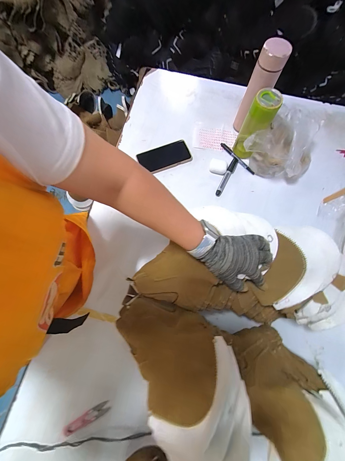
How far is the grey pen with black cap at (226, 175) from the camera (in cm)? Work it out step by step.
Opposite edges: (237, 158), (215, 195)
Real size: about 12.9 cm
Size in the image = sqrt((237 - 215)^2 + (195 - 158)^2) = 43 px
Focal length: about 200 px
Depth = focal length * real size / size in the image = 200 * 12.9 / 43 = 60.0 cm
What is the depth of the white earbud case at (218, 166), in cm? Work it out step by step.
Opposite edges: (209, 164), (227, 168)
Real size: about 5.5 cm
Size in the image = sqrt((227 - 209)^2 + (168 - 164)^2) = 18 px
Depth = focal length * real size / size in the image = 200 * 5.5 / 18 = 61.1 cm
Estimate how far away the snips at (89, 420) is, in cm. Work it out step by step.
Opposite edges: (63, 433), (109, 404)
Real size: about 11.7 cm
Size in the image = sqrt((109 - 63)^2 + (433 - 404)^2) = 54 px
Depth = focal length * real size / size in the image = 200 * 11.7 / 54 = 43.3 cm
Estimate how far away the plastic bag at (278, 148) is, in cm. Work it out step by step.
Opposite edges: (292, 105), (270, 179)
Real size: about 21.7 cm
Size in the image = sqrt((292 - 270)^2 + (179 - 105)^2) = 77 px
Depth = focal length * real size / size in the image = 200 * 21.7 / 77 = 56.4 cm
